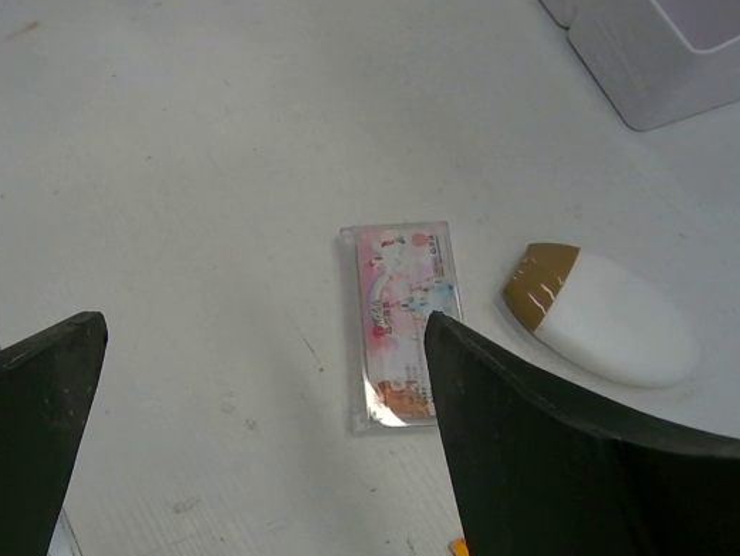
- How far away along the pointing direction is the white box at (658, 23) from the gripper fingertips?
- 214 mm
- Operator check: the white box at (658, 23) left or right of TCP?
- Right
